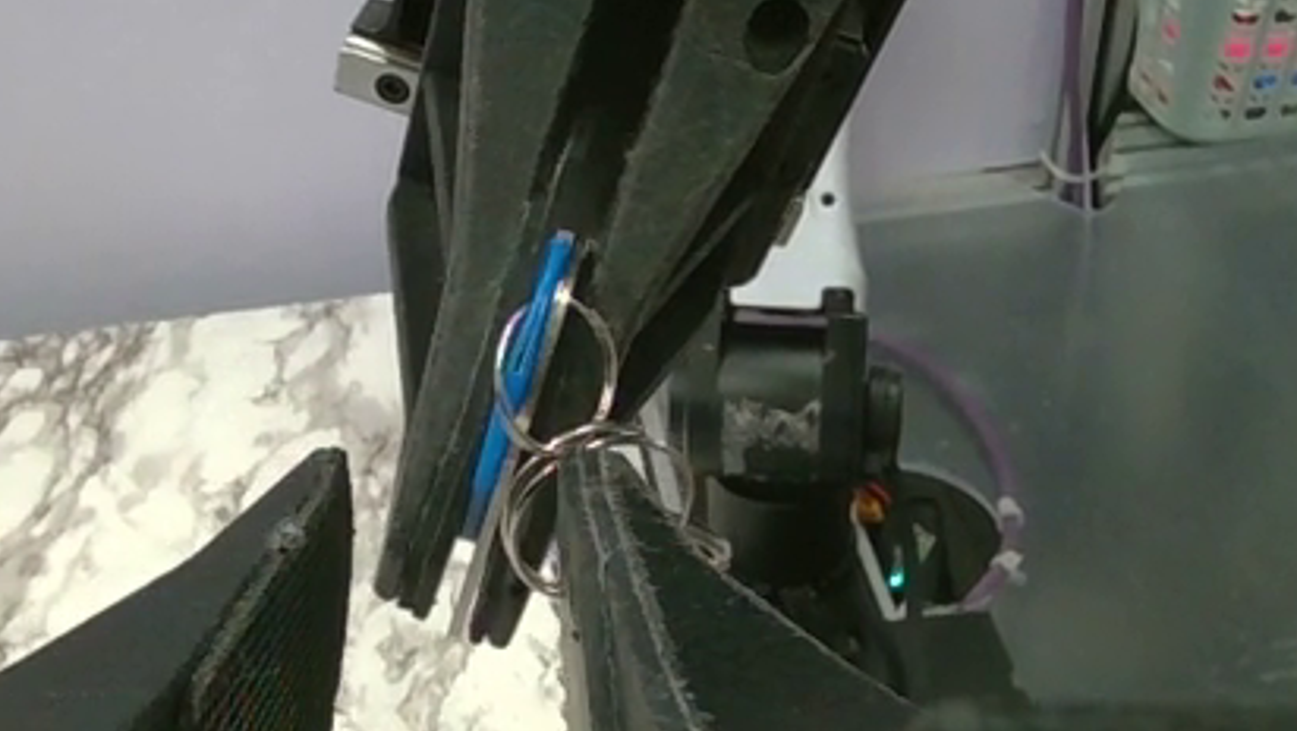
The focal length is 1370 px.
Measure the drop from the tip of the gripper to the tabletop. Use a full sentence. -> The tool tip's height over the tabletop is 36.8 cm.
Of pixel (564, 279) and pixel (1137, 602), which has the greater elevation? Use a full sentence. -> Of pixel (564, 279) and pixel (1137, 602), pixel (564, 279) is higher.
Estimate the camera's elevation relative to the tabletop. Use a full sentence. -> The lens's height over the tabletop is 47.0 cm.
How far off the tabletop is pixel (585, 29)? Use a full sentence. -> Pixel (585, 29) is 39.8 cm above the tabletop.
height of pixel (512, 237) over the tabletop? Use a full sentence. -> Pixel (512, 237) is 37.8 cm above the tabletop.
